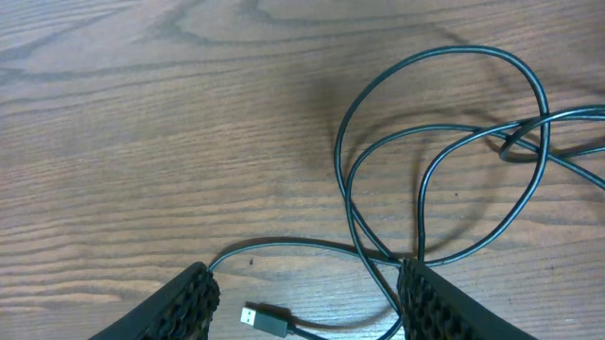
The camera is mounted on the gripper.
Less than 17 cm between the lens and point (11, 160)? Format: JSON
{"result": false}
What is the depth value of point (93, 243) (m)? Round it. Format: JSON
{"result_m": 0.28}
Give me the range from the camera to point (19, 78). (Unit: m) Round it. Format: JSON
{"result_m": 0.32}
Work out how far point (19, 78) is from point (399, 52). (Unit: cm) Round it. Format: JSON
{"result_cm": 39}
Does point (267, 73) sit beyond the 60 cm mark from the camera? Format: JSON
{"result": false}
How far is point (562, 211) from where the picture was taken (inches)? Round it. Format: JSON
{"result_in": 9}
